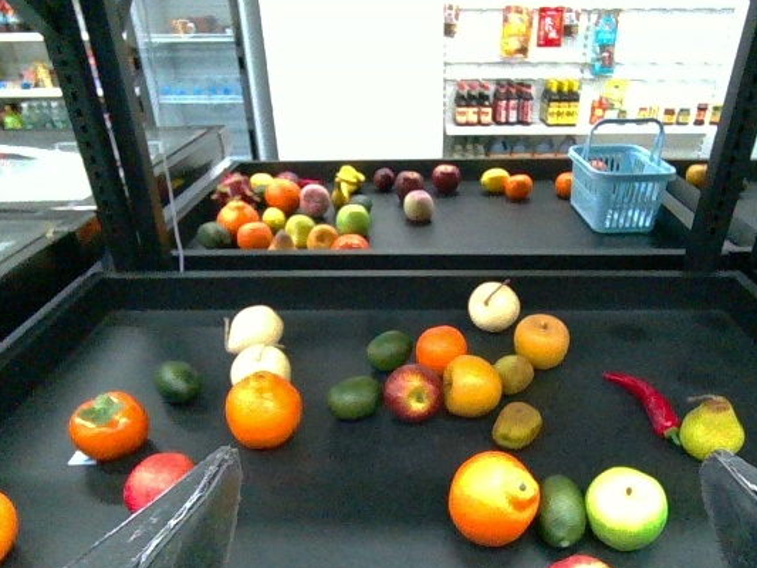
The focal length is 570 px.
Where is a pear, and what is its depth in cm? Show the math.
Position in the image: (712, 426)
Opposite edges: (689, 453), (734, 412)
Size in the image = sqrt((734 - 689)^2 + (453 - 412)^2) = 61 px
Real size: about 7.1 cm
Distance from the camera = focal length * real size / size in the image = 570 * 7.1 / 61 = 66.3 cm
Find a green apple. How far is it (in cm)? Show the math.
Position in the image: (627, 509)
Opposite edges: (627, 467), (627, 551)
Size in the image = 551 - 467 = 84 px
Real size: about 8.3 cm
Distance from the camera = focal length * real size / size in the image = 570 * 8.3 / 84 = 56.3 cm
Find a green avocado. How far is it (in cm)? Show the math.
Position in the image: (560, 511)
Opposite edges: (562, 474), (562, 548)
Size in the image = 548 - 474 = 74 px
Real size: about 7.9 cm
Distance from the camera = focal length * real size / size in the image = 570 * 7.9 / 74 = 60.9 cm
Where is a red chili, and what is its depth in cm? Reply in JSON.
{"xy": [658, 409], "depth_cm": 74.8}
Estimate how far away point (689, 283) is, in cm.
102.4
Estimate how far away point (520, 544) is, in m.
0.595
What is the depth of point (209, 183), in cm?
149.3
